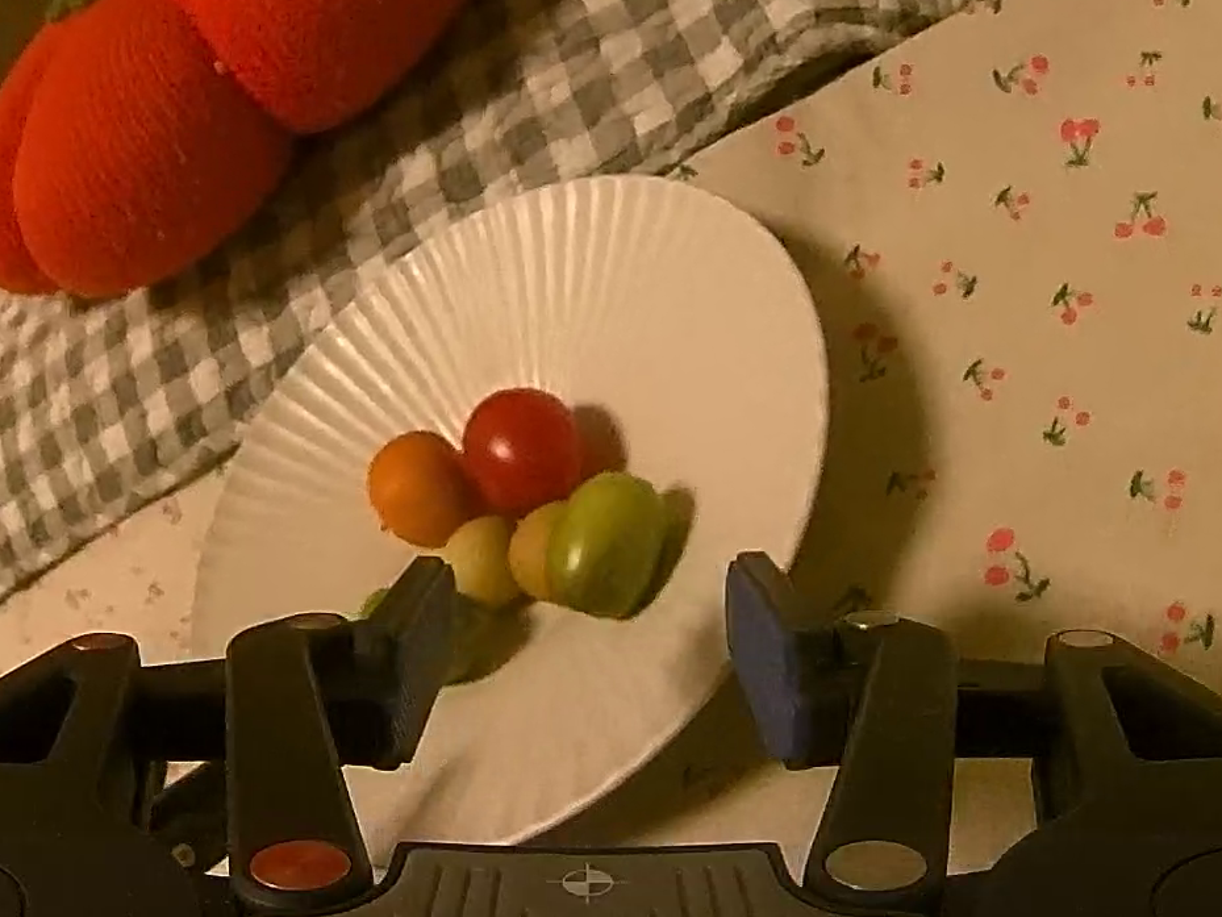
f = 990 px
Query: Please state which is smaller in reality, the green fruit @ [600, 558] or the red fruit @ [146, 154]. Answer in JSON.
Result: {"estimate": "green fruit"}
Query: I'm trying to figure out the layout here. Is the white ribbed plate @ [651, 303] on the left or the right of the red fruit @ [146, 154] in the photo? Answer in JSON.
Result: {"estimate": "right"}
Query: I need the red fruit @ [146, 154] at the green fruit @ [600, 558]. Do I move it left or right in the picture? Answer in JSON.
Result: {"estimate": "right"}
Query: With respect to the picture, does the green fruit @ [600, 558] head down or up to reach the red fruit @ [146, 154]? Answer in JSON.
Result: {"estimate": "up"}
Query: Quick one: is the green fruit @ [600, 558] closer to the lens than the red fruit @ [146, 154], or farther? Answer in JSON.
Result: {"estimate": "closer"}
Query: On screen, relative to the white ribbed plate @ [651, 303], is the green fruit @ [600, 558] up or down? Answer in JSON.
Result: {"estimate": "down"}
